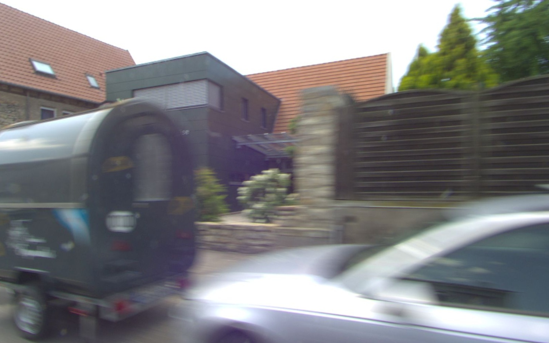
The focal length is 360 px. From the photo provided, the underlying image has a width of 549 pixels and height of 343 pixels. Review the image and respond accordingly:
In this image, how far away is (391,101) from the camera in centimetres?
638

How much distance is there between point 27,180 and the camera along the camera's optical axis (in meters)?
3.45

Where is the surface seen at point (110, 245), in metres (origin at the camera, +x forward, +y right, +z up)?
(3.21, -1.52, -0.66)

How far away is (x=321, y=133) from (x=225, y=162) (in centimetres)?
1182

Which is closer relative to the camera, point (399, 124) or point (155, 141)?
point (155, 141)

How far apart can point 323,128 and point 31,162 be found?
15.5 ft

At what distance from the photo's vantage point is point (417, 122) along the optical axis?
20.3 feet

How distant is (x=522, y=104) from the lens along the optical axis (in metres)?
5.69

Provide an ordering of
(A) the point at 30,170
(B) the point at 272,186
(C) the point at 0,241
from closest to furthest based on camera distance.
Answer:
(A) the point at 30,170 → (C) the point at 0,241 → (B) the point at 272,186

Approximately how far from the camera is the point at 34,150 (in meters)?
3.51

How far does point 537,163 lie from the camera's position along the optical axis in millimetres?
5608

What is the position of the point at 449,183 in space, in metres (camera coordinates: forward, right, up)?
(6.02, 2.79, -0.19)

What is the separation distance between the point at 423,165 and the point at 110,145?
4.90 m

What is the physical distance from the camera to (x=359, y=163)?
6537 mm

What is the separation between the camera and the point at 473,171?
587 centimetres

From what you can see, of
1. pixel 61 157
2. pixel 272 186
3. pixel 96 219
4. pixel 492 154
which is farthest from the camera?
pixel 272 186

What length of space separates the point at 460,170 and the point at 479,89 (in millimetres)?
1221

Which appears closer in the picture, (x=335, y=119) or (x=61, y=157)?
(x=61, y=157)

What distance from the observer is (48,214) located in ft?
10.8

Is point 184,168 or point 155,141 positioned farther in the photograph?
point 184,168

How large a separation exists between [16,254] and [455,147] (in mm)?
6222

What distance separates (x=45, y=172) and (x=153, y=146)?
3.46ft

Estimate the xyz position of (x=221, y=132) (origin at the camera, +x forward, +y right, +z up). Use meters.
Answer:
(17.77, -2.64, 1.82)
